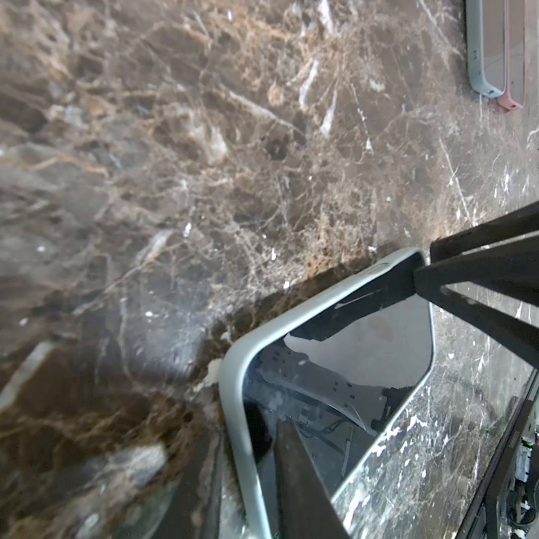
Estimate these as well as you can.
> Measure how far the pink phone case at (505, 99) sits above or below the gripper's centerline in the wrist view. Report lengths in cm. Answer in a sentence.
Jog 9.5 centimeters up.
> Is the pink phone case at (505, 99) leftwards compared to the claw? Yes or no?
No.
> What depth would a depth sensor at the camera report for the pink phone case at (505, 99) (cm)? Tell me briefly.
30.2 centimeters from the camera.
